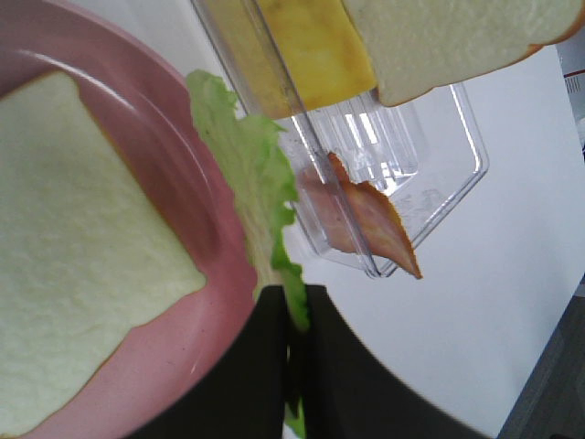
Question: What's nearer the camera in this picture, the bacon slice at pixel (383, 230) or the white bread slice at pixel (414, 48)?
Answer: Looks like the bacon slice.

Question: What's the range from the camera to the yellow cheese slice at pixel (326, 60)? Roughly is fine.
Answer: The camera is 0.19 m from the yellow cheese slice at pixel (326, 60).

